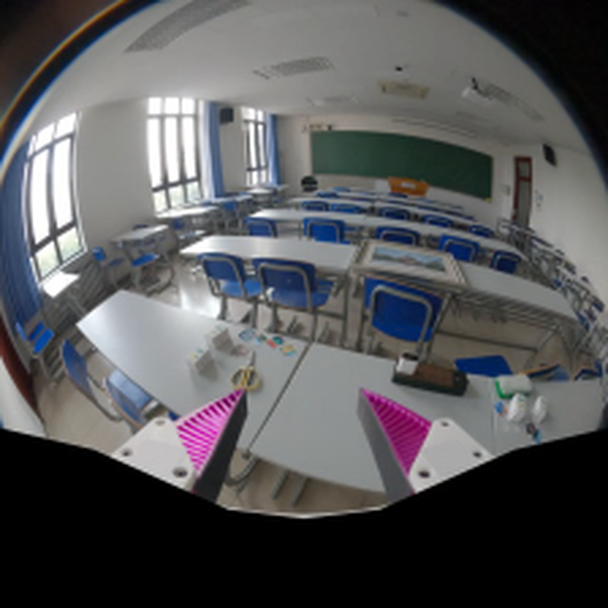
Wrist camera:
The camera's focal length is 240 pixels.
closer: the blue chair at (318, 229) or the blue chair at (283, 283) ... blue chair at (283, 283)
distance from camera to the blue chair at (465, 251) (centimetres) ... 164.8
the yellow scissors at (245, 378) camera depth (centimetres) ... 62.7
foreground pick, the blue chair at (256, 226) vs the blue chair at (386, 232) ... blue chair at (386, 232)
